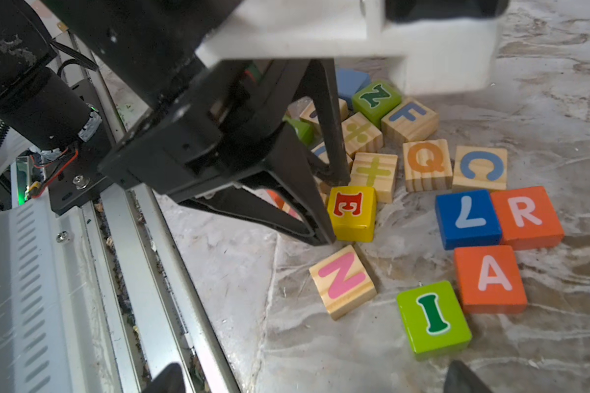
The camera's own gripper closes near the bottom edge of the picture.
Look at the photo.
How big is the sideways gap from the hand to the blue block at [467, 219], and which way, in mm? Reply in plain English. Lining my fingers up with the blue block at [467, 219] takes a sideways move of 87 mm to the right.
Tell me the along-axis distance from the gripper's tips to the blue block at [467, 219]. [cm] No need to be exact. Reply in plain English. Along the gripper's pointing direction, the blue block at [467, 219] lies ahead of the fingertips by 10 cm.
